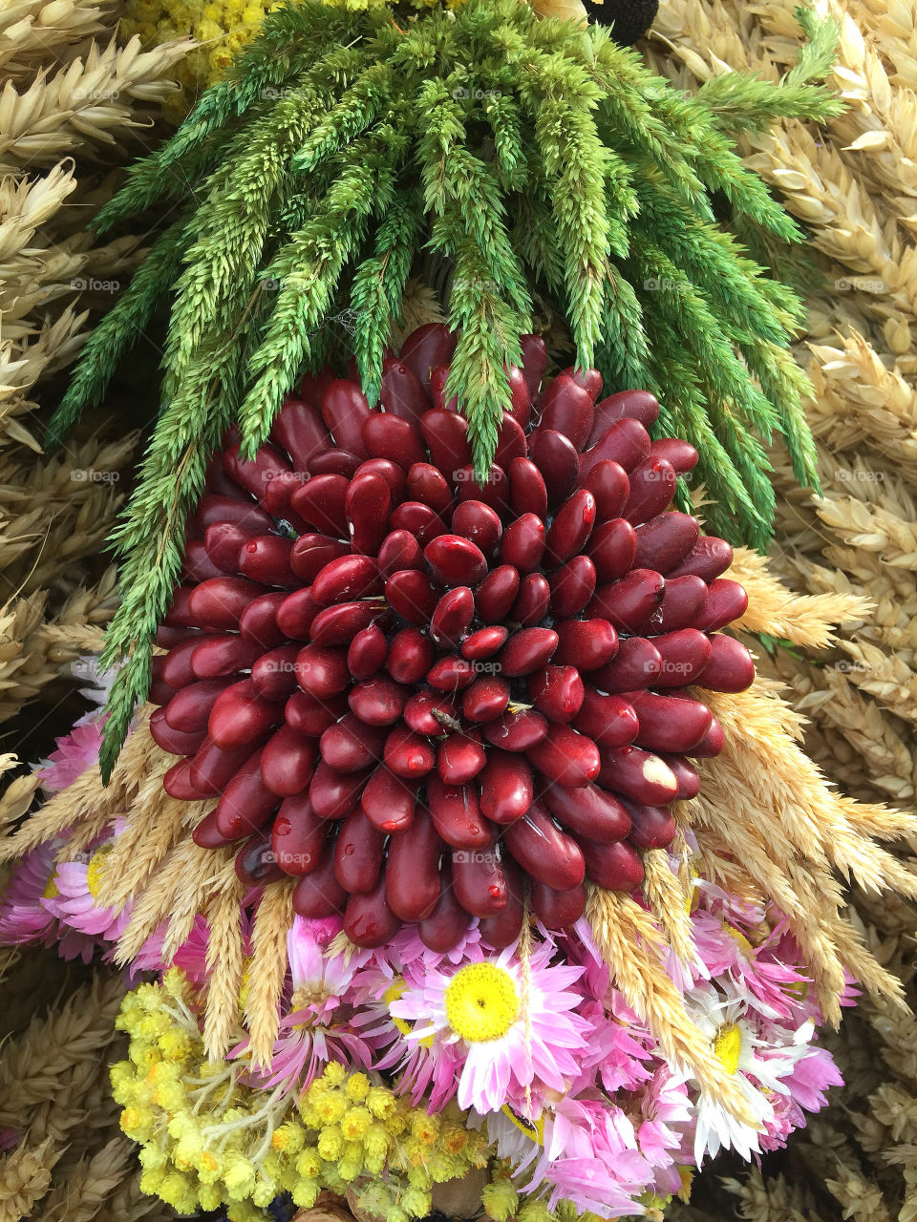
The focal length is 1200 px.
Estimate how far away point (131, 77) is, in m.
0.216
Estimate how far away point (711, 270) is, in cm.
20.8
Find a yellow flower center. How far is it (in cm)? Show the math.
Position in the image: (481, 1002)
Edges: (476, 1042), (487, 963)
Span in pixels = sqrt((487 - 476)**2 + (1042 - 963)**2) = 80 px
True span ~ 1.2 cm
Depth = focal length * true span / span in pixels = 1200 * 1.2 / 80 = 18.0 cm
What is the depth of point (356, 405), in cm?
19.5
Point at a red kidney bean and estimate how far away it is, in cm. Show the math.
Position in the image: (414, 871)
Edges: (409, 920), (420, 811)
Span in pixels = sqrt((420 - 409)**2 + (920 - 811)**2) = 110 px
True span ~ 1.6 cm
Depth = focal length * true span / span in pixels = 1200 * 1.6 / 110 = 17.5 cm
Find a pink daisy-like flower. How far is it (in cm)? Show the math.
Position in the image: (501, 1023)
Edges: (394, 1000), (585, 1042)
Span in pixels = sqrt((585 - 394)**2 + (1042 - 1000)**2) = 196 px
True span ~ 3.0 cm
Depth = focal length * true span / span in pixels = 1200 * 3.0 / 196 = 18.4 cm
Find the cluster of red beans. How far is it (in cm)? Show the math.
Position in the image: (444, 653)
Edges: (239, 873), (654, 398)
Span in pixels = sqrt((654 - 239)**2 + (873 - 398)**2) = 631 px
True span ~ 9.7 cm
Depth = focal length * true span / span in pixels = 1200 * 9.7 / 631 = 18.4 cm
